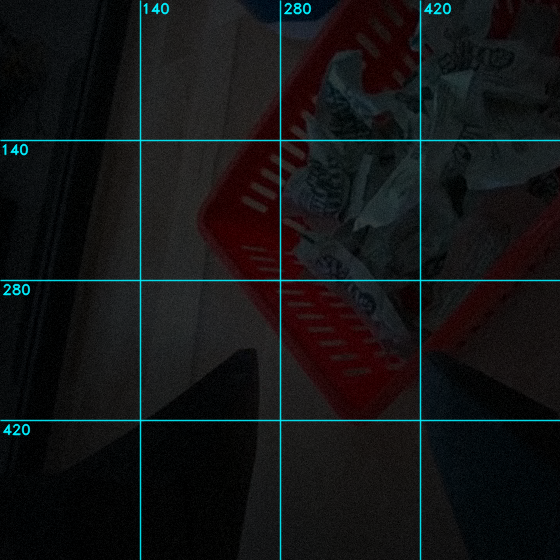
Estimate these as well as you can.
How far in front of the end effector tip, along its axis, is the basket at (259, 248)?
10.8 cm

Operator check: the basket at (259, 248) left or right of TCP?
left

